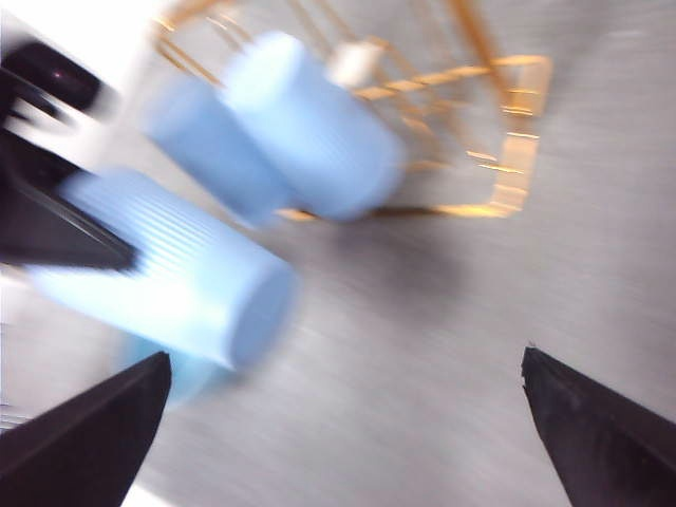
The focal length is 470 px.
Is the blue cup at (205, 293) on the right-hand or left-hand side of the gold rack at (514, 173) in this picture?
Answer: Left.
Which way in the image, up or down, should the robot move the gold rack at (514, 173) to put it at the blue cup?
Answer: Down.
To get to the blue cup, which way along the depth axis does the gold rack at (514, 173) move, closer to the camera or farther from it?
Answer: Closer.
